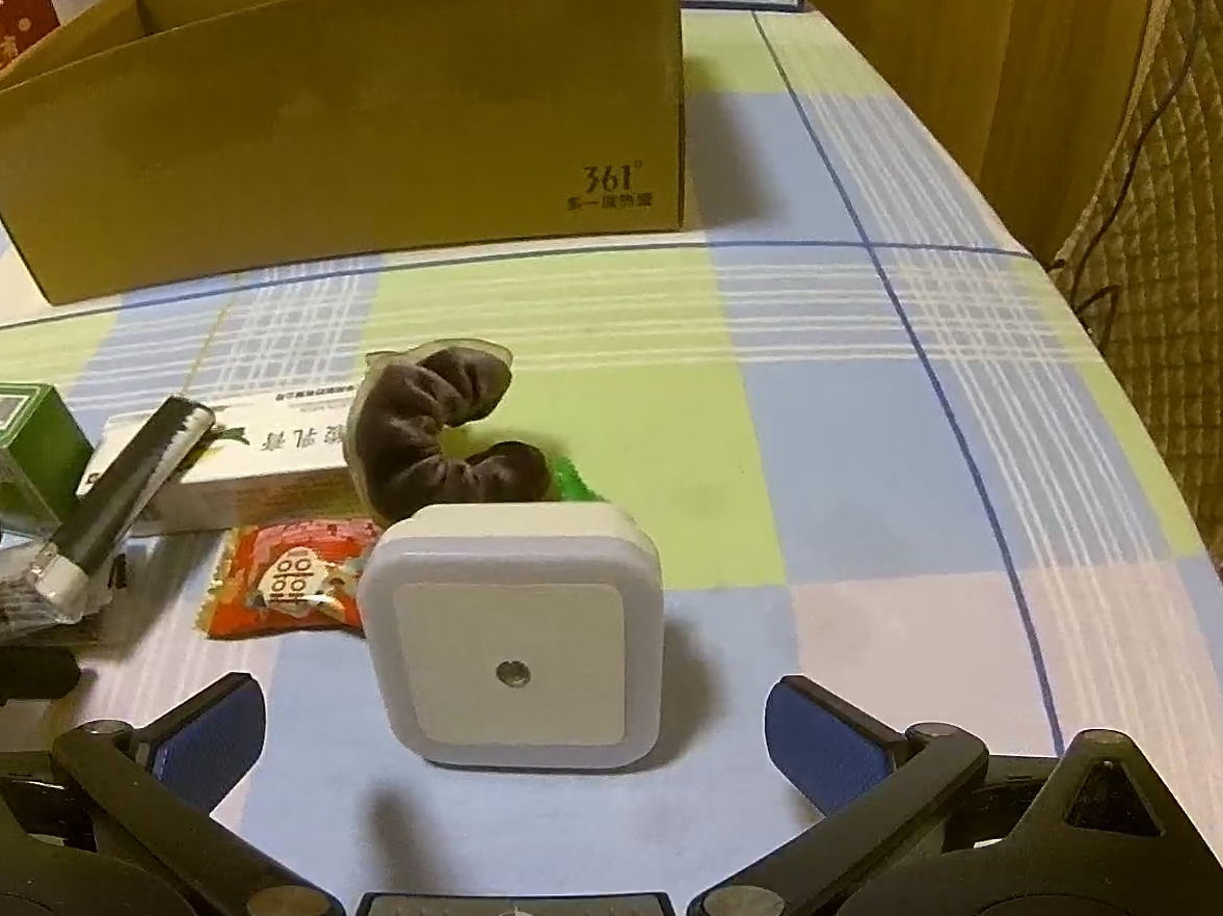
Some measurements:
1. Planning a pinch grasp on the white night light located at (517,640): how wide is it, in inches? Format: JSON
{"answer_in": 2.6}
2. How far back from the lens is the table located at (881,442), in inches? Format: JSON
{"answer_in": 9.7}
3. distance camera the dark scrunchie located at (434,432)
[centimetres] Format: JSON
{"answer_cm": 20.7}
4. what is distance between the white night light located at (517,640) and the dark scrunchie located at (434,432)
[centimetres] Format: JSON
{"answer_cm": 6.7}
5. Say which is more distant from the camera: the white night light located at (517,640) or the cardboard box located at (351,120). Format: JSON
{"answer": "cardboard box"}
